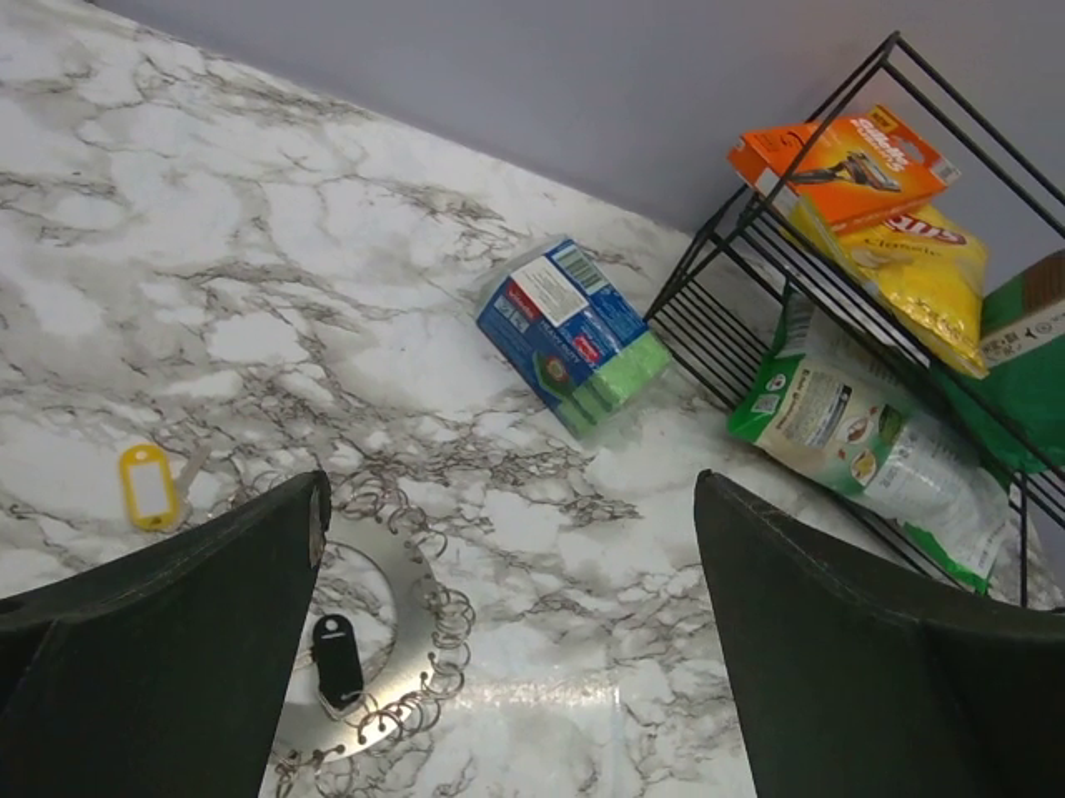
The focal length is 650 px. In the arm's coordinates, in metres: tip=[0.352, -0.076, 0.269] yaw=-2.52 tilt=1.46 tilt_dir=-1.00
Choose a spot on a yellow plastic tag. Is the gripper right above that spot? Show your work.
Yellow plastic tag: at (153, 507)
Spot straight below the gripper: (304, 673)
Error right in the image: about -0.092 m
Error up in the image: about 0.073 m
Image right, in the arm's axes = (cos(yaw), sin(yaw)) = (cos(-2.52), sin(-2.52)) = (-0.813, -0.582)
Image up, in the arm's axes = (-sin(yaw), cos(yaw)) = (0.582, -0.813)
Move = error right * image right + error up * image up = -0.092 * (-0.813, -0.582) + 0.073 * (0.582, -0.813) = (0.117, -0.006) m
Goal = tip + move = (0.352, -0.076) + (0.117, -0.006) = (0.469, -0.082) m
Distance to move = sqrt(0.117^2 + (-0.006)^2) = 0.117 m
Lined up (within 0.02 m)? 0.117 >= 0.02, so no
